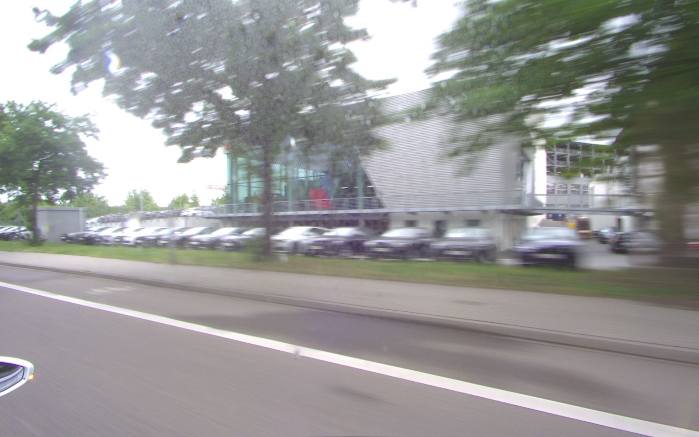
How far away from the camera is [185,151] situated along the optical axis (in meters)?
12.3

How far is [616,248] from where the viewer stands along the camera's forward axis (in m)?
24.9

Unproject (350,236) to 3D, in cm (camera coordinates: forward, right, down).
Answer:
(1538, 3, 47)

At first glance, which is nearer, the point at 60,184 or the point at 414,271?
the point at 414,271

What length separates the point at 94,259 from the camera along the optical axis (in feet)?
47.7

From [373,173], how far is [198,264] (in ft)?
68.2

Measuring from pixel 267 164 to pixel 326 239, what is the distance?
3.83 metres

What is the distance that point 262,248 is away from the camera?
12.3 metres

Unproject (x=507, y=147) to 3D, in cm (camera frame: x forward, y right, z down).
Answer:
(2785, 1225, -584)

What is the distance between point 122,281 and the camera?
9.90 m

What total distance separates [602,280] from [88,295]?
11.1 meters

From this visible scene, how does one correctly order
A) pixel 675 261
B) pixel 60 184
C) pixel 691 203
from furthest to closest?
1. pixel 60 184
2. pixel 675 261
3. pixel 691 203

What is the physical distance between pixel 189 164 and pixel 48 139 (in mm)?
10662

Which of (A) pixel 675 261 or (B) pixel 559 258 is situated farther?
(B) pixel 559 258

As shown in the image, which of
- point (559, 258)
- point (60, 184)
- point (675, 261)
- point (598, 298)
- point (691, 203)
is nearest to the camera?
point (598, 298)

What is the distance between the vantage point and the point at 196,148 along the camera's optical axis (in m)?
15.4

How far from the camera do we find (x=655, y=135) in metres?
9.40

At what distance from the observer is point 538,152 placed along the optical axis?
9957 mm

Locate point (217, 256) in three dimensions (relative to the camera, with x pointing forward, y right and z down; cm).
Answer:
(1387, -515, 117)

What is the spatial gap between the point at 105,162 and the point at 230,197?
37.3 metres

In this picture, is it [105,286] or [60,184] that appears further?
[60,184]

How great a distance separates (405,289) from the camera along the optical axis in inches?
301

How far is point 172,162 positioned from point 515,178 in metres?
28.9
